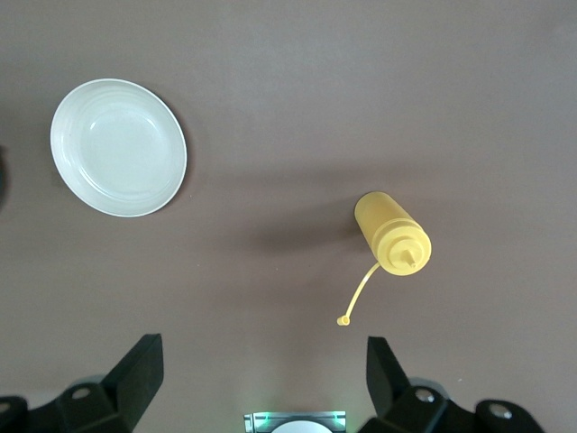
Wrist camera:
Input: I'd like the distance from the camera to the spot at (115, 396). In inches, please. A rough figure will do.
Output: 4 in.
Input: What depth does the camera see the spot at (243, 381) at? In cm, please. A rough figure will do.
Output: 65 cm.
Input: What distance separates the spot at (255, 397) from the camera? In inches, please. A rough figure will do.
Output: 26 in.
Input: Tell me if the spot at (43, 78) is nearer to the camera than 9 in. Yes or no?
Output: No.
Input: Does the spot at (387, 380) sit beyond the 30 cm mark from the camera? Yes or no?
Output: No.
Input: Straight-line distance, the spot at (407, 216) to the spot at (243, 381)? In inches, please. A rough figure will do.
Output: 18 in.
